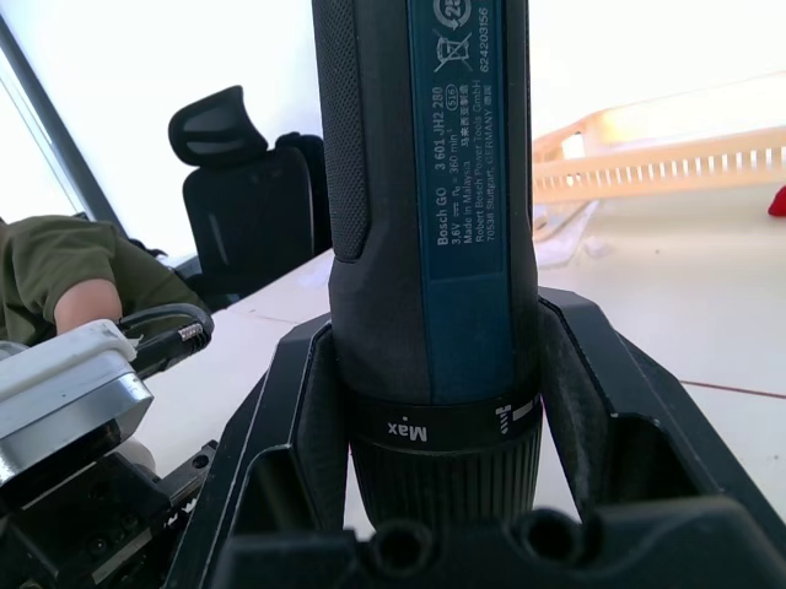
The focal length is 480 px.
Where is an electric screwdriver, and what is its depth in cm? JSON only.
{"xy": [424, 79], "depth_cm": 6.4}
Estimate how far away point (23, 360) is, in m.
0.10
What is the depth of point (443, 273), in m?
0.07
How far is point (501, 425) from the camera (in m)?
0.08
